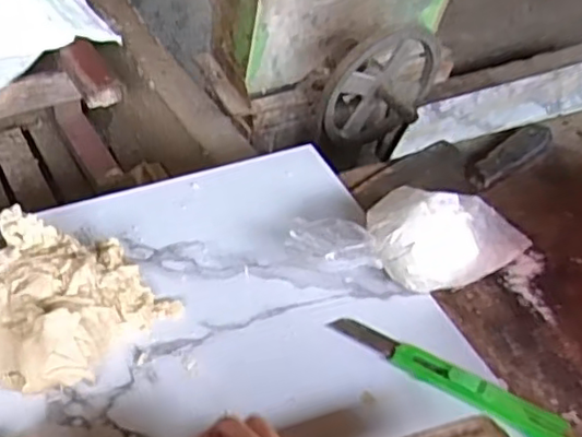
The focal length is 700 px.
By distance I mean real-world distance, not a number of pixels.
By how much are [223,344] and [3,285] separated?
7.07 inches

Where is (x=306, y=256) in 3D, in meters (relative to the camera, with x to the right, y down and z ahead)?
(0.009, 0.034, 0.623)

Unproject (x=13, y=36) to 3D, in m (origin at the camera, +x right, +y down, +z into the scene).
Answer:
(-0.417, -0.273, 1.000)

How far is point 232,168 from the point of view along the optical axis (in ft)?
2.353

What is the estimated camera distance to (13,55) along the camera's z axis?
3.323 feet

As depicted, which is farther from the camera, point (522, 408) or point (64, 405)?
point (522, 408)

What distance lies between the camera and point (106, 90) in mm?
995

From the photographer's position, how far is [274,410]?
52.4 cm

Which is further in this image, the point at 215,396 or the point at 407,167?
the point at 407,167

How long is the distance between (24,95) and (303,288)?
73.4 cm

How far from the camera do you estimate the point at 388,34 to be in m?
1.010

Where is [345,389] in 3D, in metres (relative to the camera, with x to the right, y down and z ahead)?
(0.038, 0.133, 0.554)

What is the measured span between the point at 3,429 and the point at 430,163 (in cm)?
49.3

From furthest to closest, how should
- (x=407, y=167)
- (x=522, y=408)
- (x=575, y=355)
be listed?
(x=407, y=167), (x=575, y=355), (x=522, y=408)

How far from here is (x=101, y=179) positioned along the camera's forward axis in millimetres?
1127

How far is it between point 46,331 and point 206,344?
140mm

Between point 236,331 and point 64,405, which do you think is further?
point 236,331

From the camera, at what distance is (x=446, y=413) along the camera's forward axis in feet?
1.755

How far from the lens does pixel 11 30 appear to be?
99.1 centimetres

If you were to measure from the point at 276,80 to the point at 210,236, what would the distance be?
1.653ft

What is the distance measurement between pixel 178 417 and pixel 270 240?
0.632ft

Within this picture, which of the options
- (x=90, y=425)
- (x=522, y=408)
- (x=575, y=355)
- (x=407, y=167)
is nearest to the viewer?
(x=90, y=425)

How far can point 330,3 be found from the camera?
1.040 meters
